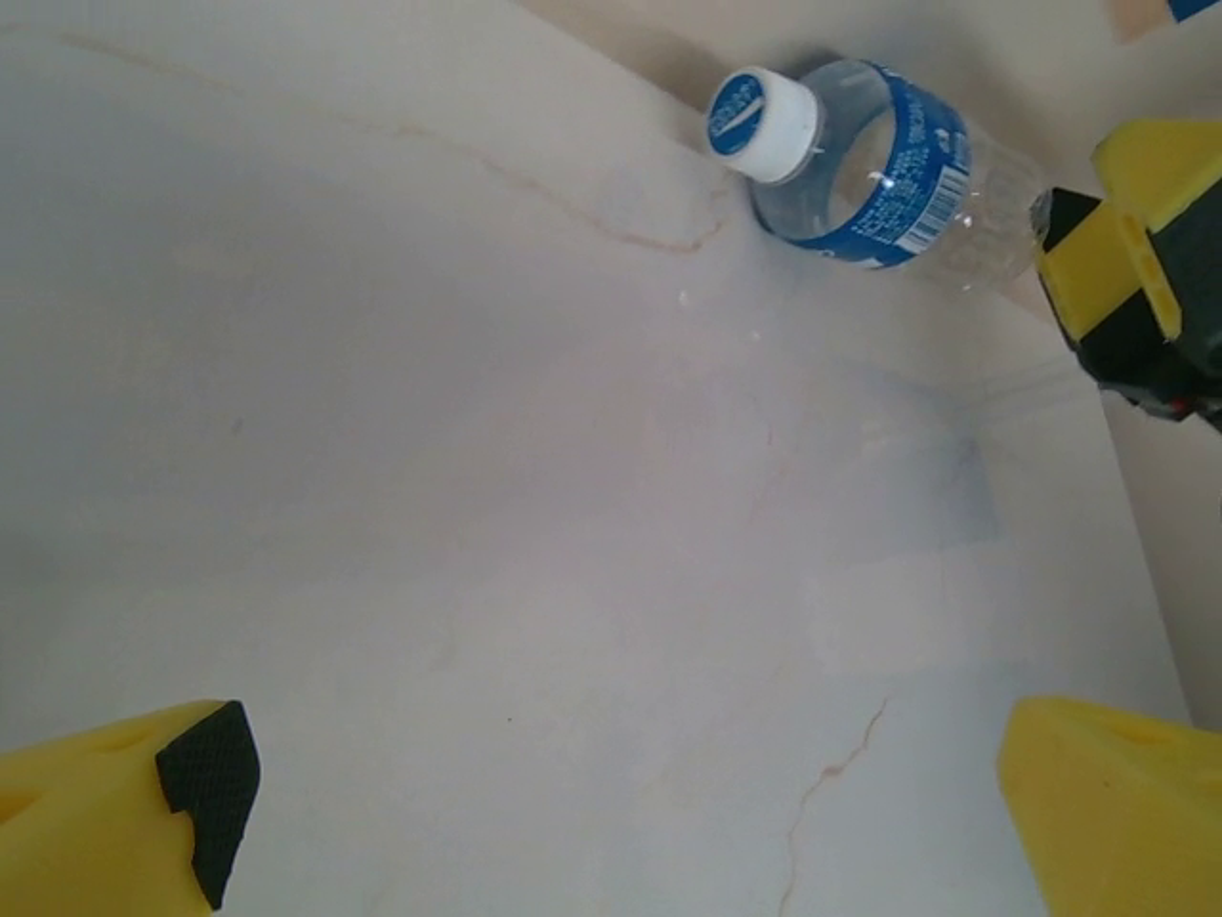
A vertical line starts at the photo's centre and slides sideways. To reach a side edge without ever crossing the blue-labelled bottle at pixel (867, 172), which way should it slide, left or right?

left

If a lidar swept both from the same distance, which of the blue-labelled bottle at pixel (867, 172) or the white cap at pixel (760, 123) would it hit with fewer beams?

the white cap

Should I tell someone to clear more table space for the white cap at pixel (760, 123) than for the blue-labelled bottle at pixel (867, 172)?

no

